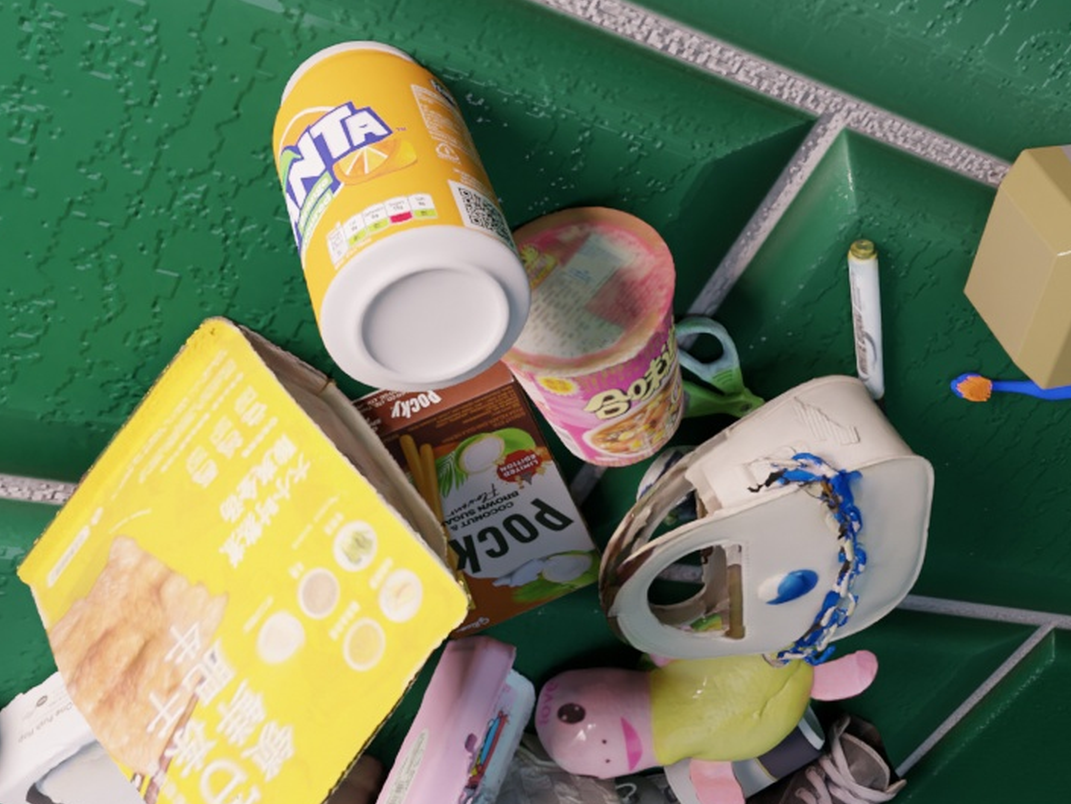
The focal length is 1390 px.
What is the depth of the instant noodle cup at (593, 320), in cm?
69.2
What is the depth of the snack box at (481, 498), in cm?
78.0
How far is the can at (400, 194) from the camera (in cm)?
55.3
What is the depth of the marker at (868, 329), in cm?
80.7
